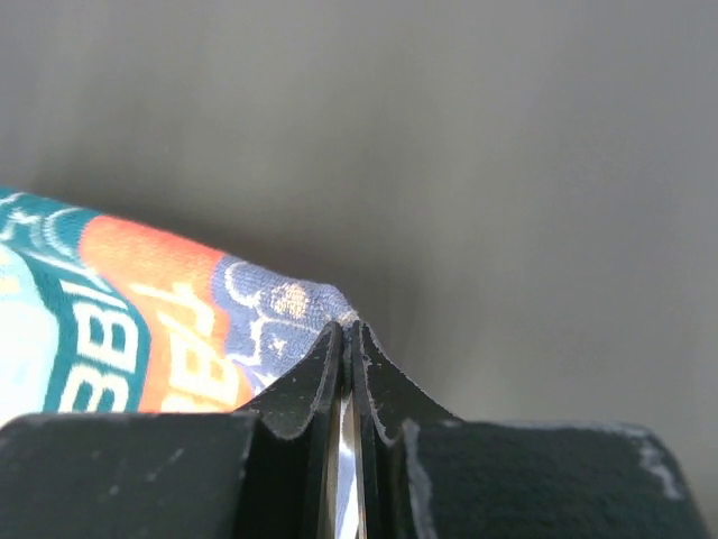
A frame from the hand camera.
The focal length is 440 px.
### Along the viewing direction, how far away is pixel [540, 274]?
7.9 in

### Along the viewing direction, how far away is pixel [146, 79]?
10.2 in

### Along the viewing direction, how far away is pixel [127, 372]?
9.5 in

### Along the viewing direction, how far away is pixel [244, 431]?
1.3 in

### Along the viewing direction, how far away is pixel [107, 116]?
10.3 in

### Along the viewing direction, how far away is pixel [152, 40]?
10.2 in

